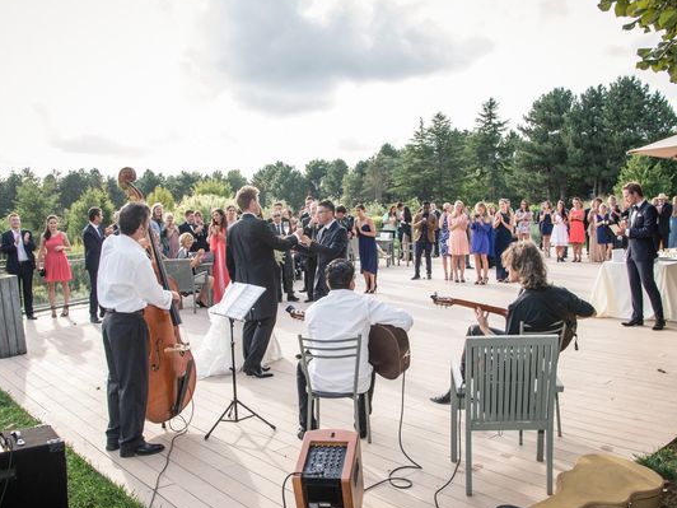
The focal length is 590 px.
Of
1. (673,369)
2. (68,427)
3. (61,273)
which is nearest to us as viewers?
(68,427)

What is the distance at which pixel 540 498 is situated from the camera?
3.64m

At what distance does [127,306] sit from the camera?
166 inches

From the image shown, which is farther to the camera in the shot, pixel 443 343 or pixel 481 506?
pixel 443 343

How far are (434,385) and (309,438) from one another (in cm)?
301

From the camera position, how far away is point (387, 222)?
68.1 feet

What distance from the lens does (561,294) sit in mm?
4300

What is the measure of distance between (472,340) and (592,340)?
15.9 feet

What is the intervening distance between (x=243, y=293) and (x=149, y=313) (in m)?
0.78

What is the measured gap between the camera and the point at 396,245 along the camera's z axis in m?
18.4

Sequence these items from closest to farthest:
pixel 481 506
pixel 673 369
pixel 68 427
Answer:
pixel 481 506
pixel 68 427
pixel 673 369

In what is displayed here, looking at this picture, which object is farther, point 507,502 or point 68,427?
point 68,427

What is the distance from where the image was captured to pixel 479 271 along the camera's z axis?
13255 mm

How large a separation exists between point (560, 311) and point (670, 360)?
10.7 feet

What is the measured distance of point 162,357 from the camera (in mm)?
4631

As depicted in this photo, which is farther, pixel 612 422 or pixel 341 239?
pixel 341 239

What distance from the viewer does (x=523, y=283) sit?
4.35m

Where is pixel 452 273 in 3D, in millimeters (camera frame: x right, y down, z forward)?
(2661, 448, 13796)

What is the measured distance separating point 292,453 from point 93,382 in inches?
124

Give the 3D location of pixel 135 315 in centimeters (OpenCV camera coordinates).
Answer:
(-148, 45, 430)

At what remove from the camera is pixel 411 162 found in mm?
64468

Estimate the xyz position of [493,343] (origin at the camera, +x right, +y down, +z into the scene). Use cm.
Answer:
(95, 55, 361)

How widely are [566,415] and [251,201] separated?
372cm
